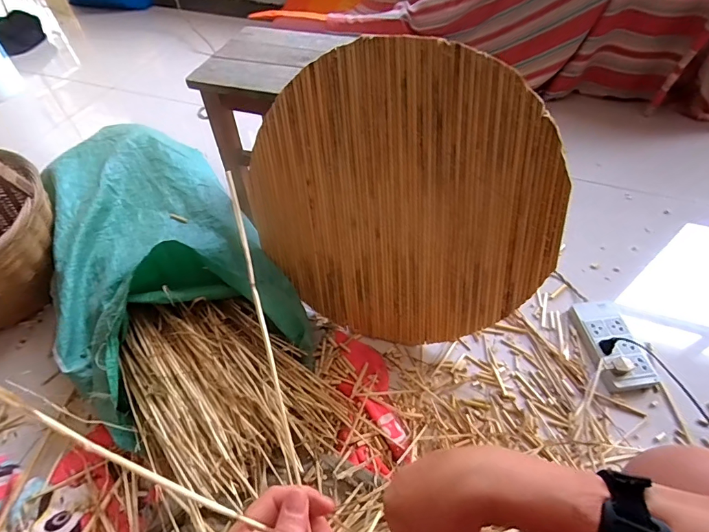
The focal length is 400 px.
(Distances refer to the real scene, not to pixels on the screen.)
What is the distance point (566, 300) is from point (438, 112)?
1.912 feet

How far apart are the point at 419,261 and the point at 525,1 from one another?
3.558ft

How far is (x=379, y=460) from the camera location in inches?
28.26

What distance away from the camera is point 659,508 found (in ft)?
0.818

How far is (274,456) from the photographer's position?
680 mm

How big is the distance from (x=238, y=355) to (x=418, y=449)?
0.380 metres

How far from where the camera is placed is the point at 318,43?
82.2 centimetres

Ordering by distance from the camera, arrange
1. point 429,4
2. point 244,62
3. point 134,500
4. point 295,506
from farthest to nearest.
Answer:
point 429,4 → point 244,62 → point 134,500 → point 295,506

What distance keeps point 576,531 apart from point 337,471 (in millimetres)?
491

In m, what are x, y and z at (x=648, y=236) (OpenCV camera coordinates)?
(0.838, -0.083, 1.132)

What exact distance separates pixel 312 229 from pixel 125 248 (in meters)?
0.420

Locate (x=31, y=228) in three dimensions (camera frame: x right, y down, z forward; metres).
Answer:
(-0.684, -0.079, 0.842)

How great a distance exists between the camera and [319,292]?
2.829 ft

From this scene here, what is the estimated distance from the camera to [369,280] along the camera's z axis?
0.816m

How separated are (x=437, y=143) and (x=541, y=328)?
522 mm

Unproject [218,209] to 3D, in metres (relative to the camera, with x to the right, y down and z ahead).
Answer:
(-0.307, -0.126, 0.894)

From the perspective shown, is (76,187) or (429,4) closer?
(76,187)

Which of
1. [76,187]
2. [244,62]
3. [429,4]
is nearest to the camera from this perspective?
[244,62]

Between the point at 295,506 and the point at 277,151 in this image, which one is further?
the point at 277,151

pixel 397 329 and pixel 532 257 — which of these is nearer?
pixel 532 257

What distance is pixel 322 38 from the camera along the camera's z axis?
2.716 feet

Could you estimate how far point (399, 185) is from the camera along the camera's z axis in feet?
2.287

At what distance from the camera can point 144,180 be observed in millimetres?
980
